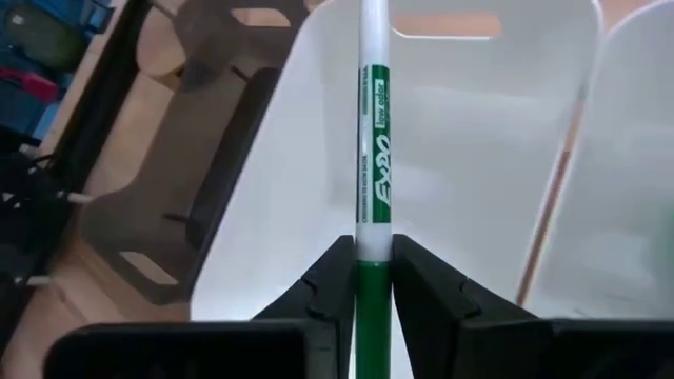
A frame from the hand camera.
Q1. Sideways adjustment for the green-and-white marker? Answer in a sentence.
A1. The off-center distance of the green-and-white marker from the gripper centerline is 0.2 cm to the left.

Q2. up or down, gripper frame, gripper line to the green-and-white marker, how far
Answer in a sentence.
A2. The vertical component of the green-and-white marker's offset from the gripper axis, in the wrist image, is 1.7 cm up.

